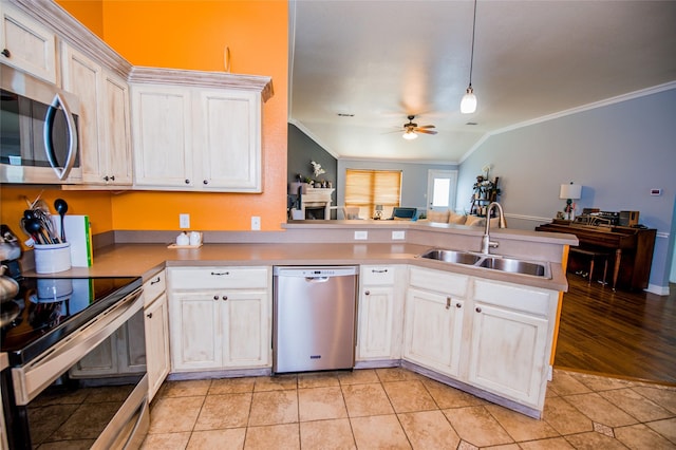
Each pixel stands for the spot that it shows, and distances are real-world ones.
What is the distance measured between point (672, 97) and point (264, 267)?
601cm

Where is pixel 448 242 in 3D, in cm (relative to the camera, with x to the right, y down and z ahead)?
(97, 15, 265)

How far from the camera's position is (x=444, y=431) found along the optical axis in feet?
5.90

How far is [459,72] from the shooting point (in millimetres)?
4035

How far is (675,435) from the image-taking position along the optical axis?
1822 millimetres

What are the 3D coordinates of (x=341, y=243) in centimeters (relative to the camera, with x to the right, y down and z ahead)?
(3, 17, 277)

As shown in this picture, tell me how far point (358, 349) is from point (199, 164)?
1.84 metres

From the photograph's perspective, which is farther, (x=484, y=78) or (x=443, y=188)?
(x=443, y=188)

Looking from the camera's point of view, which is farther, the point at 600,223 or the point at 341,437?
the point at 600,223

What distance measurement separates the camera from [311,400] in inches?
79.7

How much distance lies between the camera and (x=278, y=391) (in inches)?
83.1

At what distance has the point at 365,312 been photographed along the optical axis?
228 cm

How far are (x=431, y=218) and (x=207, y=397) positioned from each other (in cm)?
680

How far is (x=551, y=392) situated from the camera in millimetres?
2184

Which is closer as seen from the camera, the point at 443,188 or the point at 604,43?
the point at 604,43

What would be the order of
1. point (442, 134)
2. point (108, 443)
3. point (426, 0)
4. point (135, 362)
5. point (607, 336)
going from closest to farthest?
point (108, 443) < point (135, 362) < point (426, 0) < point (607, 336) < point (442, 134)

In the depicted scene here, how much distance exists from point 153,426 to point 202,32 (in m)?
2.82

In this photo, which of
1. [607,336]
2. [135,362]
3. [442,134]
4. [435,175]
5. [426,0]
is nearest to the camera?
[135,362]

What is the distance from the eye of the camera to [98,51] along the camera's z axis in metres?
1.74

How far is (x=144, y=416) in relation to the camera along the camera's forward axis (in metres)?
1.64

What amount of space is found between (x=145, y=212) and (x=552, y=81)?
17.7 feet

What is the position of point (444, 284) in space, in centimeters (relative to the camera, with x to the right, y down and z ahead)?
(74, 42, 212)

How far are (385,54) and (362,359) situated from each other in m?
3.32
